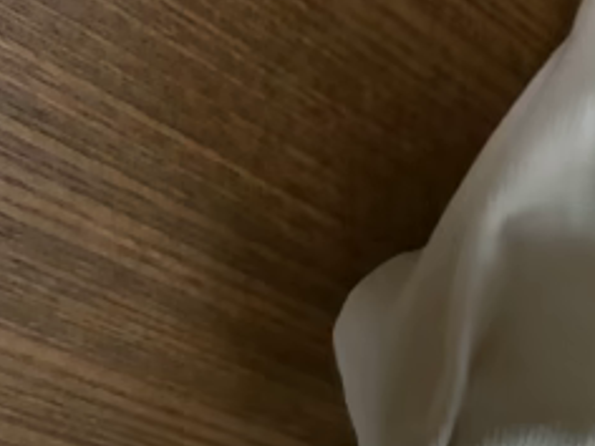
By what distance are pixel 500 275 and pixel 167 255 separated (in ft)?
0.157

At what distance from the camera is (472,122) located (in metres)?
0.118

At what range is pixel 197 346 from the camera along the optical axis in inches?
4.89

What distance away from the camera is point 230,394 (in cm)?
12.8

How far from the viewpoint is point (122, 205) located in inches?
4.51

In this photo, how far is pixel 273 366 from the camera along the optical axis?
12.7 centimetres

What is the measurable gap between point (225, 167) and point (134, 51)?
0.019 m

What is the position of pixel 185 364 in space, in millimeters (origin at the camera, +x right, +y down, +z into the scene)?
(-16, 21, 125)

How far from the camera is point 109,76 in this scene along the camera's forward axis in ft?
0.356

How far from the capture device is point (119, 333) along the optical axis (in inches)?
4.77

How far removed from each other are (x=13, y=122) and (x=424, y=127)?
54mm

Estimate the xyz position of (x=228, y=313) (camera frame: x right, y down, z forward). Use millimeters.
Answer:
(-10, 13, 123)

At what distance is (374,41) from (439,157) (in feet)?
0.066

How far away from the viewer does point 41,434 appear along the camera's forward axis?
4.92 inches

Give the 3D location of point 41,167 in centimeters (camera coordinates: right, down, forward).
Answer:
(-3.2, -0.7, 11.1)

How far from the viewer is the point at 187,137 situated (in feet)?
0.370

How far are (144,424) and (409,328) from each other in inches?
1.67
